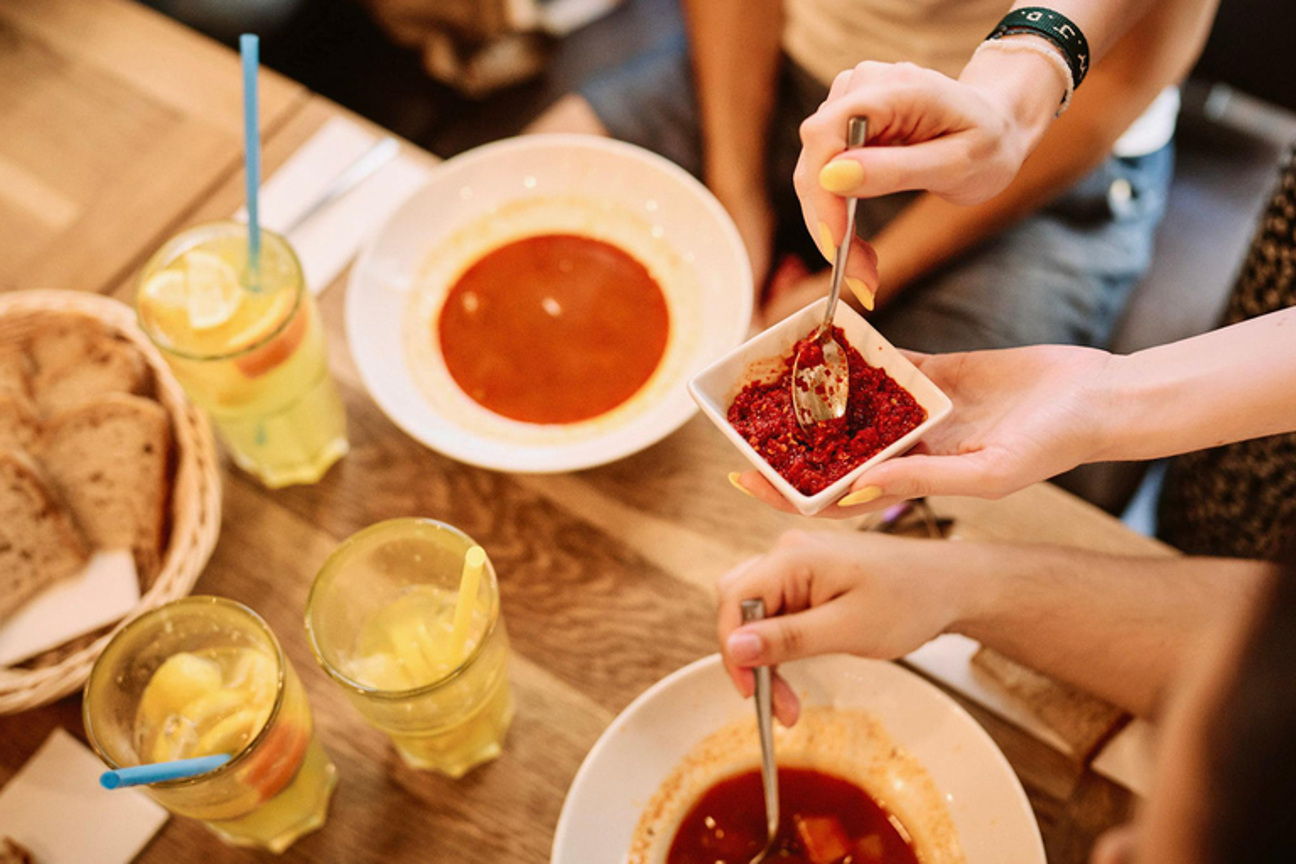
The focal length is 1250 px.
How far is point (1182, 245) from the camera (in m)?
1.019
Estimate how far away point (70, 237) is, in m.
0.795
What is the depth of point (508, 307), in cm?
76.1
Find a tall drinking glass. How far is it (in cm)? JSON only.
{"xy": [247, 350], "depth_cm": 62.5}
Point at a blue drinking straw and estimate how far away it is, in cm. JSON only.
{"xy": [252, 149], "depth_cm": 60.7}
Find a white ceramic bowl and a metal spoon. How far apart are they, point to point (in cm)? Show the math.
White ceramic bowl: at (529, 210), depth ≈ 79.0 cm
Metal spoon: at (829, 356), depth ≈ 55.2 cm
Difference in the image plane ≈ 18.8 cm
Depth difference = 79.0 − 55.2 = 23.8 cm
Straight-line distance = √(difference in the image plane² + depth difference²) = √(18.8² + 23.8²) = 30.3 cm
